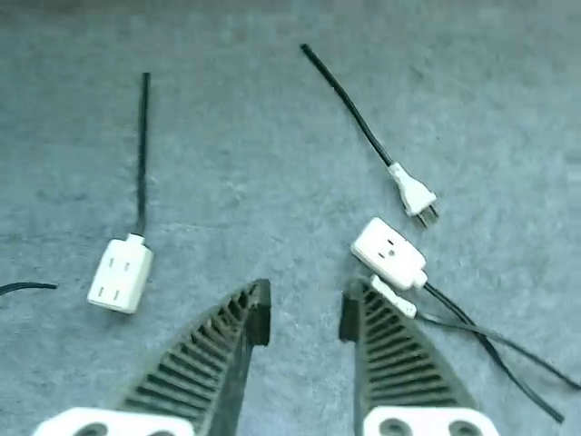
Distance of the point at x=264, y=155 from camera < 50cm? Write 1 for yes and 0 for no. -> 1
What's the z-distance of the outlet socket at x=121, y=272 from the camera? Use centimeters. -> 29.5cm
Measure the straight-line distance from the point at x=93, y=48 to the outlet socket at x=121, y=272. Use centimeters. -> 19.9cm
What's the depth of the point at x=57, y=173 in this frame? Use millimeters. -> 329mm
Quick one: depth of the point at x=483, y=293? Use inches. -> 12.3in
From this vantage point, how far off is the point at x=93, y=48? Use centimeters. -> 35.0cm
